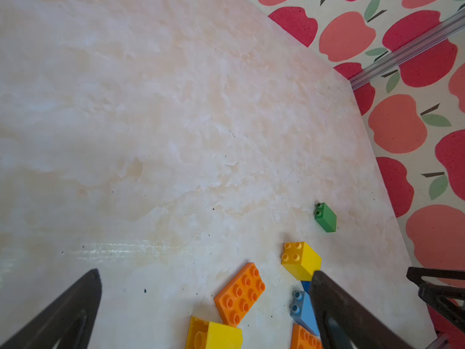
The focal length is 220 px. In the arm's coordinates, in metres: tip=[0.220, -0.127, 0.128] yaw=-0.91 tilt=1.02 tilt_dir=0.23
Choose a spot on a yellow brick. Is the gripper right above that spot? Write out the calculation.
Yellow brick: pixel (300, 259)
Where the gripper would land: (126, 269)
Error right in the picture ≈ 0.214 m
Error up in the picture ≈ 0.008 m
Picture right, in the arm's axes = (cos(yaw), sin(yaw)) = (cos(-0.91), sin(-0.91)) = (0.614, -0.790)
Picture up, in the arm's axes = (-sin(yaw), cos(yaw)) = (0.790, 0.614)
Move = error right × picture right + error up × picture up = 0.214 × (0.614, -0.790) + 0.008 × (0.790, 0.614) = (0.138, -0.164) m
Target = tip + move = (0.220, -0.127) + (0.138, -0.164) = (0.358, -0.291) m
Distance to move = √(0.138² + (-0.164)²) = 0.214 m
Lined up (within 0.02 m)? 0.214 ≥ 0.02, so no
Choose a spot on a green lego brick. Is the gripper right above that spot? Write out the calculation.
Green lego brick: pixel (326, 218)
Where the gripper would land: (126, 269)
Error right in the picture ≈ 0.325 m
Error up in the picture ≈ 0.066 m
Picture right, in the arm's axes = (cos(yaw), sin(yaw)) = (cos(-0.91), sin(-0.91)) = (0.614, -0.790)
Picture up, in the arm's axes = (-sin(yaw), cos(yaw)) = (0.790, 0.614)
Move = error right × picture right + error up × picture up = 0.325 × (0.614, -0.790) + 0.066 × (0.790, 0.614) = (0.252, -0.216) m
Target = tip + move = (0.220, -0.127) + (0.252, -0.216) = (0.472, -0.343) m
Distance to move = √(0.252² + (-0.216)²) = 0.332 m
Lined up (within 0.02 m)? 0.332 ≥ 0.02, so no
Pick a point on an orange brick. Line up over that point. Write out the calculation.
Orange brick: pixel (244, 289)
Where the gripper would land: (126, 269)
Error right in the picture ≈ 0.129 m
Error up in the picture ≈ -0.021 m
Picture right, in the arm's axes = (cos(yaw), sin(yaw)) = (cos(-0.91), sin(-0.91)) = (0.614, -0.790)
Picture up, in the arm's axes = (-sin(yaw), cos(yaw)) = (0.790, 0.614)
Move = error right × picture right + error up × picture up = 0.129 × (0.614, -0.790) + (-0.021) × (0.790, 0.614) = (0.063, -0.115) m
Target = tip + move = (0.220, -0.127) + (0.063, -0.115) = (0.283, -0.242) m
Distance to move = √(0.063² + (-0.115)²) = 0.131 m
Lined up before moving (within 0.02 m)? 0.131 ≥ 0.02, so no
